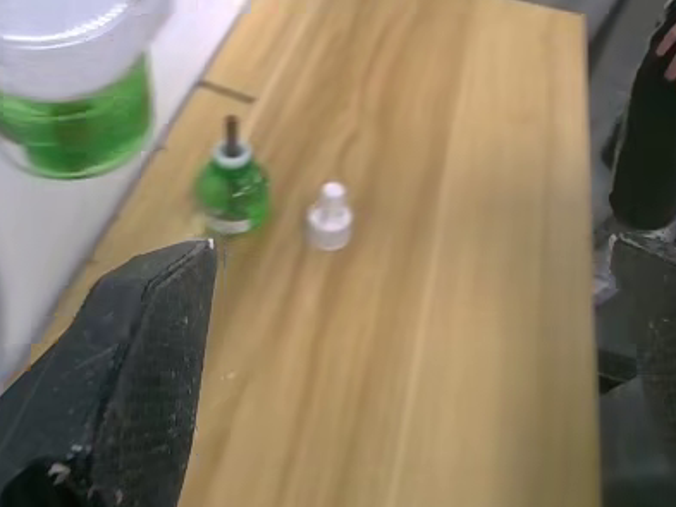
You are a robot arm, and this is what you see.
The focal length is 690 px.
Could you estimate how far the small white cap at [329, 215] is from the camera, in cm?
The small white cap at [329, 215] has a depth from the camera of 39.2 centimeters.
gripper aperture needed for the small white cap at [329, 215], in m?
The width of the small white cap at [329, 215] is 0.028 meters.
